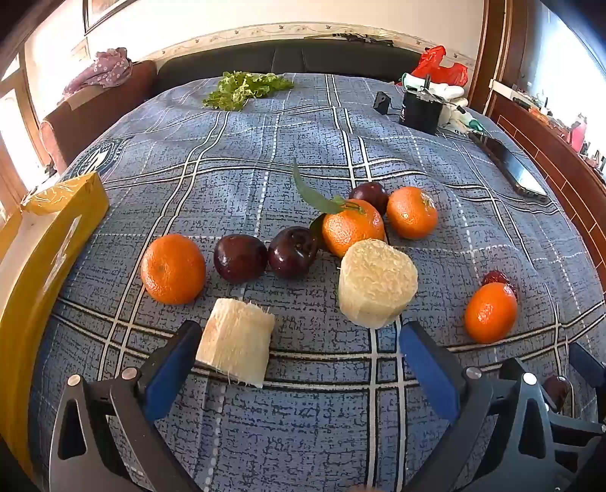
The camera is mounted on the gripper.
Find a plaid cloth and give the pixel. (x=264, y=151)
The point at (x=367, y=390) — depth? 0.093 m.
